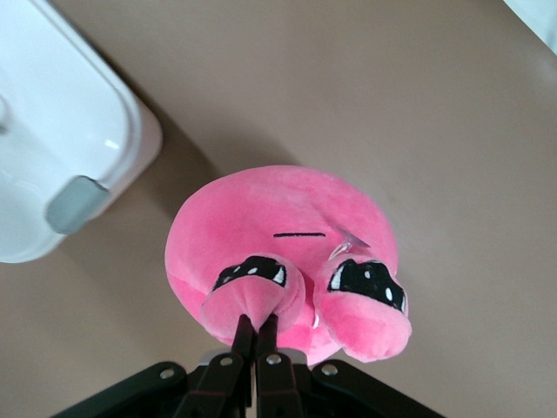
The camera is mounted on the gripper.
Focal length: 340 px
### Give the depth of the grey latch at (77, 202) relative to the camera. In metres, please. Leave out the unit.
0.345

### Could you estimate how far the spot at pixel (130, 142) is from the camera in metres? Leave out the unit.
0.342

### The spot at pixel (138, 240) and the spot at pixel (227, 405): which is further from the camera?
spot at pixel (138, 240)

